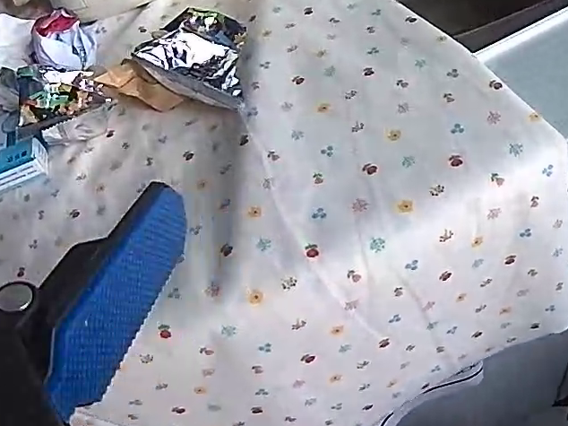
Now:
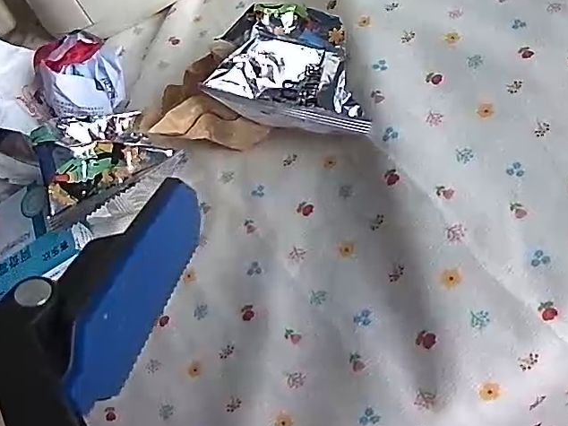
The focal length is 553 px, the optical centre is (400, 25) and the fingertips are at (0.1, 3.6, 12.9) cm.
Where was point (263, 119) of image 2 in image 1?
[173, 87]
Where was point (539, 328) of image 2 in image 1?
[301, 261]
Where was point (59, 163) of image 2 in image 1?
[32, 92]
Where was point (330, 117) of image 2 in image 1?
[216, 93]
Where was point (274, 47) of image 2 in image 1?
[190, 39]
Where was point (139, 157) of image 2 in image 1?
[87, 99]
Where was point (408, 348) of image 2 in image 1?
[214, 254]
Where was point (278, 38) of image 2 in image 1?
[197, 33]
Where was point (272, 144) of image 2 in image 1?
[181, 110]
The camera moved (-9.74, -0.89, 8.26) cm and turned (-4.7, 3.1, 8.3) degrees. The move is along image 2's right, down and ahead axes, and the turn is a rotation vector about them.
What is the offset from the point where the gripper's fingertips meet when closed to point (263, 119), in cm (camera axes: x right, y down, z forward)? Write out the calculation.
In image 1: (173, 87)
Lens distortion: too large to triangulate
Estimated depth ≈ 24.6 cm
Right of the camera ≈ -6.3 cm
Down from the camera ≈ 4.3 cm
Offset = (right, down, depth) - fingertips = (-6.3, 4.3, 24.6) - (0.1, 3.6, 12.9) = (-6.4, 0.7, 11.7) cm
Between the fingers? no
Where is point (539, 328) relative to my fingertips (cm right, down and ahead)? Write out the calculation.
In image 1: (301, 261)
Lens distortion: too large to triangulate
Estimated depth ≈ 17.6 cm
Right of the camera ≈ 5.1 cm
Down from the camera ≈ 11.1 cm
Offset = (right, down, depth) - fingertips = (5.1, 11.1, 17.6) - (0.1, 3.6, 12.9) = (5.0, 7.5, 4.7) cm
Between the fingers? no
